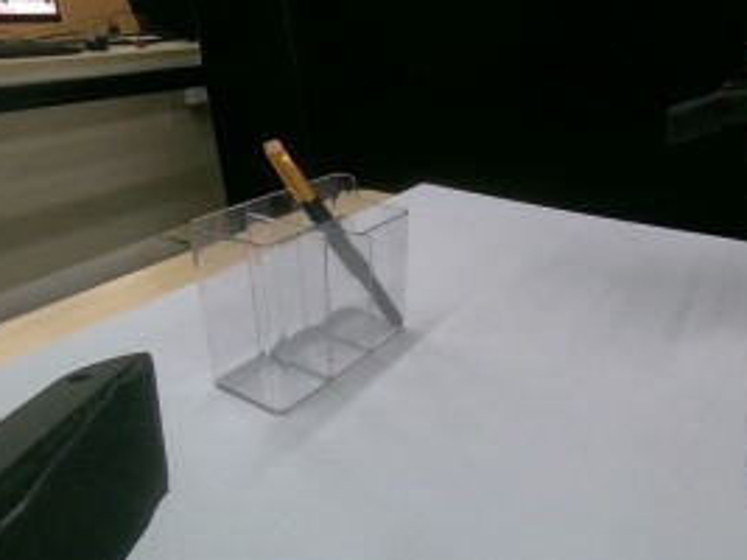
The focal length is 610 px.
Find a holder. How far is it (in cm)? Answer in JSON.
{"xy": [300, 281], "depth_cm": 31.4}
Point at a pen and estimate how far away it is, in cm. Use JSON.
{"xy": [309, 200], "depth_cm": 37.2}
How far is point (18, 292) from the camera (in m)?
1.486
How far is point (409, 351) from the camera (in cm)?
39.8
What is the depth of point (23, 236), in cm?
147.0
